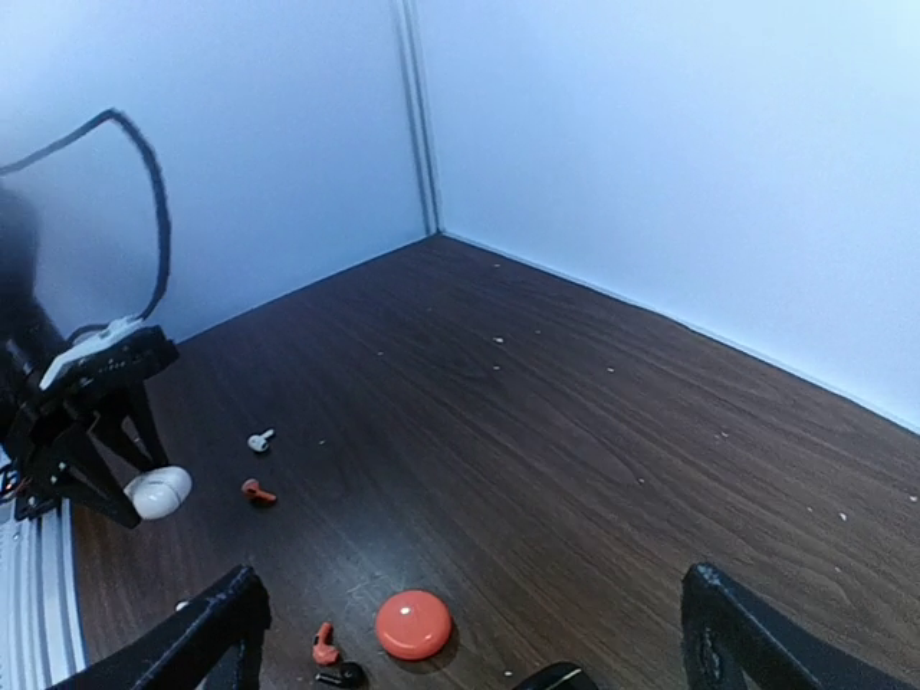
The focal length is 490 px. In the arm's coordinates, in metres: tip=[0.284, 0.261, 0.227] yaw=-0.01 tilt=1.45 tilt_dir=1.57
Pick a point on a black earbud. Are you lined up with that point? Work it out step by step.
Black earbud: at (352, 669)
Spot straight below the gripper: below the picture
Error right in the picture: about -0.097 m
Error up in the picture: about 0.064 m
Picture right, in the arm's axes = (cos(yaw), sin(yaw)) = (cos(-0.01), sin(-0.01)) = (1.000, -0.010)
Picture up, in the arm's axes = (-sin(yaw), cos(yaw)) = (0.010, 1.000)
Move = error right * picture right + error up * picture up = -0.097 * (1.000, -0.010) + 0.064 * (0.010, 1.000) = (-0.096, 0.065) m
Goal = tip + move = (0.284, 0.261) + (-0.096, 0.065) = (0.188, 0.326) m
Distance to move = sqrt((-0.096)^2 + 0.065^2) = 0.116 m
Lined up (within 0.02 m)? 0.116 >= 0.02, so no
